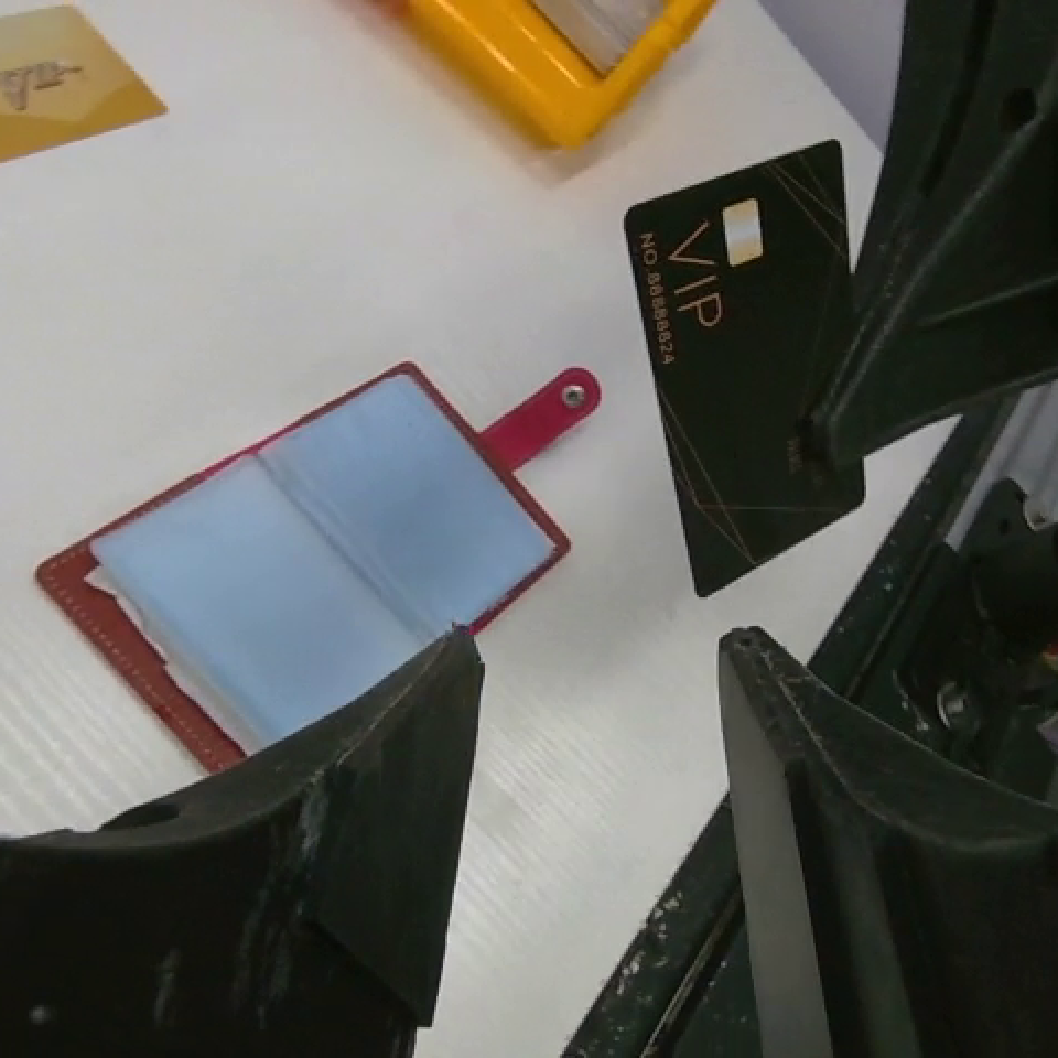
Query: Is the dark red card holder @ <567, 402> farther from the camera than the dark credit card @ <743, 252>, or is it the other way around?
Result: dark red card holder
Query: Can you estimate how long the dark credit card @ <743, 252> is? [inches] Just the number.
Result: 3.2
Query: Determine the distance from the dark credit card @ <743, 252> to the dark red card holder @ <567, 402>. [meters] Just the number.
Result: 0.203
